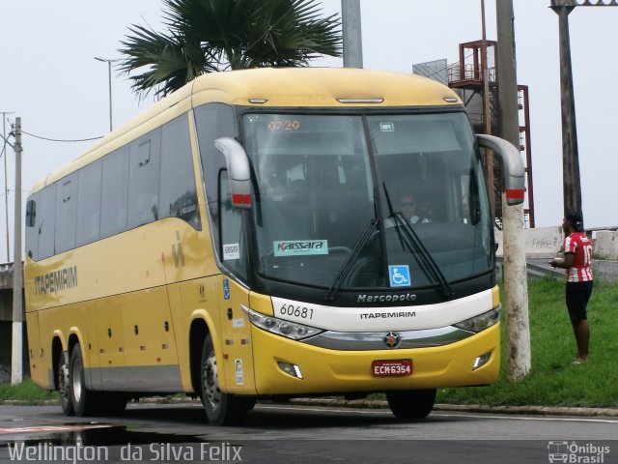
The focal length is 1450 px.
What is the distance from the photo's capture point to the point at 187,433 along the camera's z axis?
13.4m

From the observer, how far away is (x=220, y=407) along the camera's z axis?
47.2 feet

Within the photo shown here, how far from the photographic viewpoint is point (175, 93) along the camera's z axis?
16.2m

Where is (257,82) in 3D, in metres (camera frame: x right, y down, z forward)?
(-0.51, -1.46, 14.20)

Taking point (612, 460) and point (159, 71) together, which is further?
point (159, 71)

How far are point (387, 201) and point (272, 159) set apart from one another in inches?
45.5

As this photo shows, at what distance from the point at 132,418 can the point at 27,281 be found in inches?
238

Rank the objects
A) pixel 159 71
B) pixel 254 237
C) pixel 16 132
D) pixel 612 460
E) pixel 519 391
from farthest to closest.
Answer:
pixel 16 132 → pixel 159 71 → pixel 519 391 → pixel 254 237 → pixel 612 460

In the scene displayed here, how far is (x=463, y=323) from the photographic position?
13625 mm

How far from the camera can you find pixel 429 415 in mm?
15523

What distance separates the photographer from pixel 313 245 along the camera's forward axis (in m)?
13.4

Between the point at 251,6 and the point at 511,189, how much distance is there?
11.6 metres

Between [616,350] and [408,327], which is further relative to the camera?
[616,350]

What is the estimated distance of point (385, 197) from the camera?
13695mm

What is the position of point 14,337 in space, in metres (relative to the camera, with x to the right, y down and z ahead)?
(-8.47, 3.05, 41.78)

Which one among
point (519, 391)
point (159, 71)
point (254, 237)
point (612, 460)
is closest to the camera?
point (612, 460)

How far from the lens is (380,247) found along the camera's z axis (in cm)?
1352

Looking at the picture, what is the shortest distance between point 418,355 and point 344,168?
6.24ft

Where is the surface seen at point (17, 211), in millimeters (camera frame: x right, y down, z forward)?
(-8813, -628, 43906)

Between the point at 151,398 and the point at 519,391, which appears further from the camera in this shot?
the point at 151,398

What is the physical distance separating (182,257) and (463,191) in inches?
128

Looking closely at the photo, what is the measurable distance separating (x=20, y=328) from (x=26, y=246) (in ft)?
57.4

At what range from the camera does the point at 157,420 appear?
1758 cm
